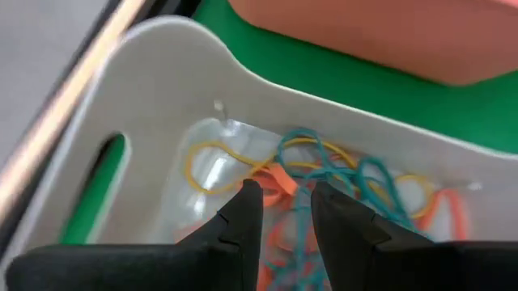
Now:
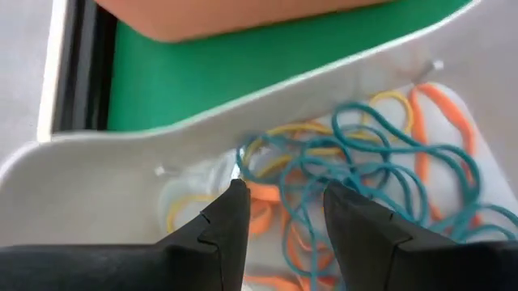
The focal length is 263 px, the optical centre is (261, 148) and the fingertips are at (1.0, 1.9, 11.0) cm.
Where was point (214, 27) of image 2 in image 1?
[290, 32]
